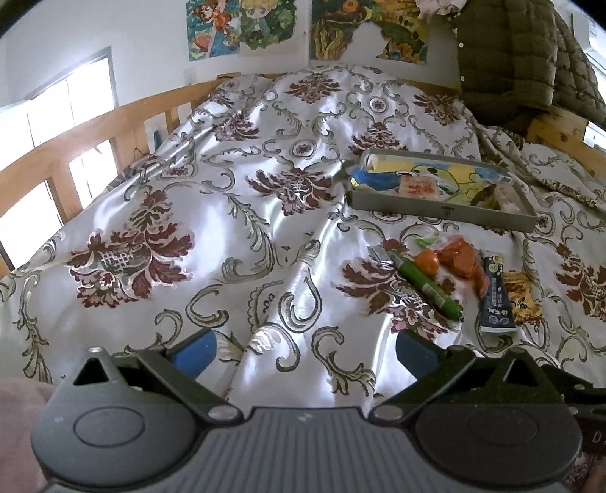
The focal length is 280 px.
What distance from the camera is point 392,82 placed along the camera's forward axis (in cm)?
74.9

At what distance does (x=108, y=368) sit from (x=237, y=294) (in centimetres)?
21.1

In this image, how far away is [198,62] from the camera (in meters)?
0.98

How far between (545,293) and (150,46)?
1667 mm

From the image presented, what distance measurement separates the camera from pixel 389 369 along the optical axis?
0.727 feet

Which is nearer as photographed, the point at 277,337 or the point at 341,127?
the point at 277,337

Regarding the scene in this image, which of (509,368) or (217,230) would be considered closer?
(509,368)

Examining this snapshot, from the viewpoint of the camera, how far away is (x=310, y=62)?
3.269 ft

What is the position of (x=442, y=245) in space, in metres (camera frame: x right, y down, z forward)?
(0.203, -0.027, 0.384)

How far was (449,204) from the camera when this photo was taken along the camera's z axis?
0.41 meters

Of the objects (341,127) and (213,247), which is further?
(341,127)

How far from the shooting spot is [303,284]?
0.909 feet

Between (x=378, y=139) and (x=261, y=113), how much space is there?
0.32 m

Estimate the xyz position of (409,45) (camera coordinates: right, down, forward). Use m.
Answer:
(0.454, -0.959, 0.901)

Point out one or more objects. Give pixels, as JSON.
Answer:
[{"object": "wooden bed rail", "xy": [76, 151]}]

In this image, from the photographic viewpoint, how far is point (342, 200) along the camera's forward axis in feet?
1.47

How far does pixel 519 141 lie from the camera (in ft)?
1.87

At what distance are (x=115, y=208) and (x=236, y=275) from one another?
210 mm
